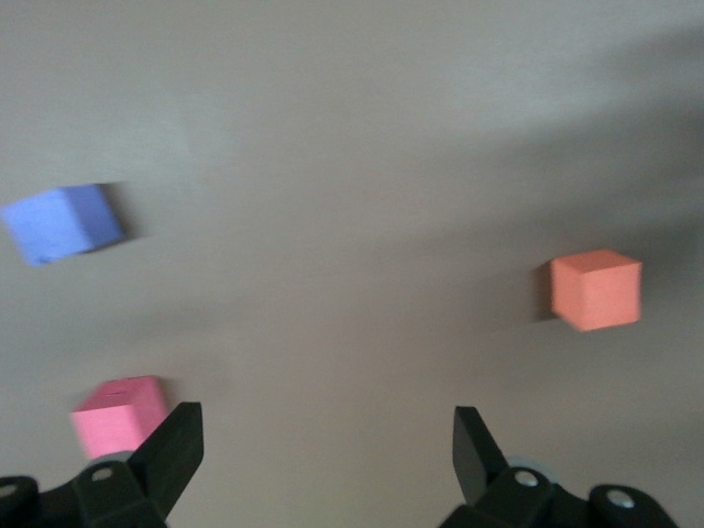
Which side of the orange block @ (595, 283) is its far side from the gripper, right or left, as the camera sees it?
right

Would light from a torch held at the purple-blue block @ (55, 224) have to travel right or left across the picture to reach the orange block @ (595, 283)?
right

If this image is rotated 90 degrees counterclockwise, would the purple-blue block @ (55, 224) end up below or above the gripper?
below

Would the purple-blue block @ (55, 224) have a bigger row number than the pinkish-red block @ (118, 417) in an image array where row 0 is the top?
no

